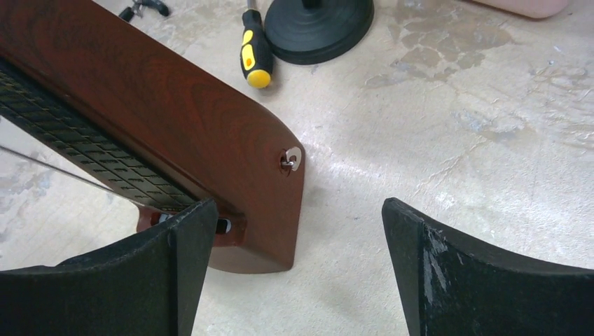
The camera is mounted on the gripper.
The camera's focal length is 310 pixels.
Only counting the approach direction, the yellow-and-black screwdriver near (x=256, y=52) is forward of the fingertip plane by 174 millimetres.
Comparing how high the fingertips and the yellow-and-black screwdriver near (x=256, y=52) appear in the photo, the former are lower.
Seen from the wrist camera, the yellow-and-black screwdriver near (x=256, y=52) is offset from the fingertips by 40 millimetres left.
